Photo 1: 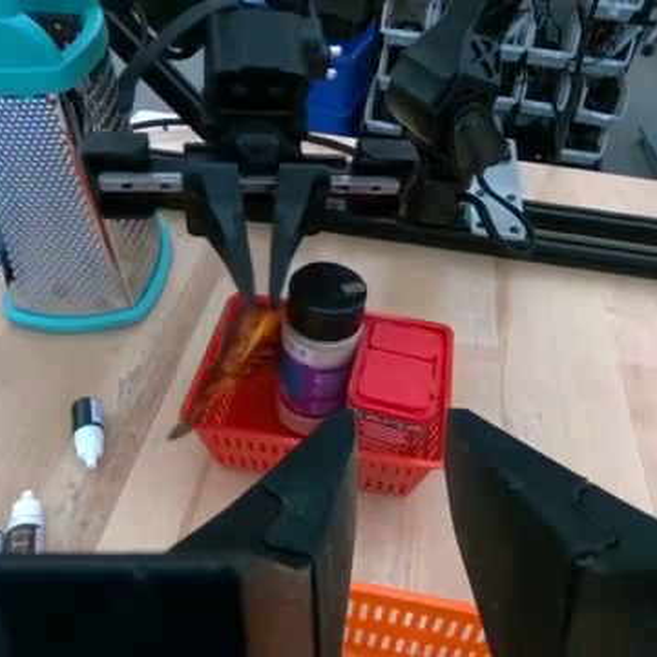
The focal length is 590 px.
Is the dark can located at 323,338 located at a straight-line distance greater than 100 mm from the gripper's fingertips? yes
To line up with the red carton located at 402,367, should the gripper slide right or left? right
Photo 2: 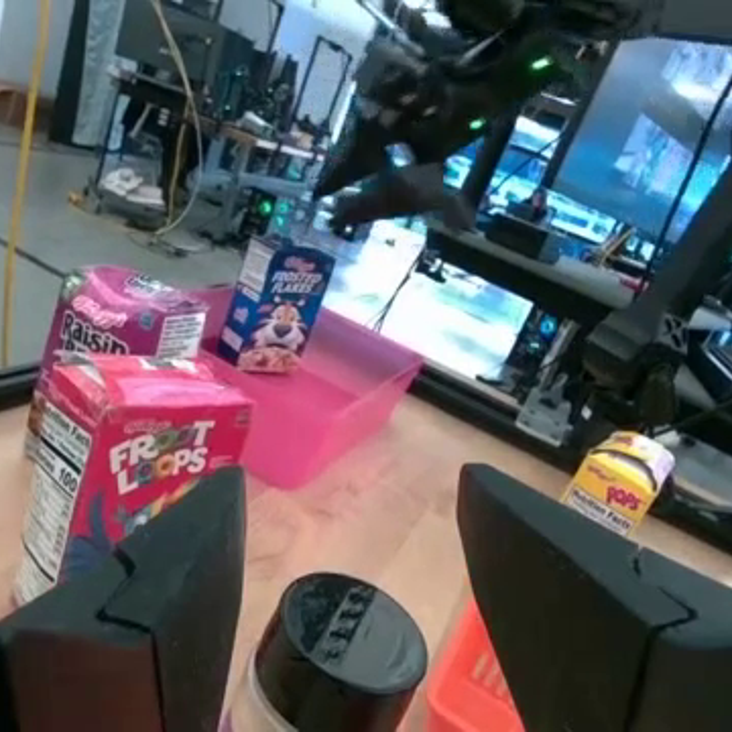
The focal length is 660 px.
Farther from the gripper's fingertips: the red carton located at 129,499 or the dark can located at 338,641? the red carton
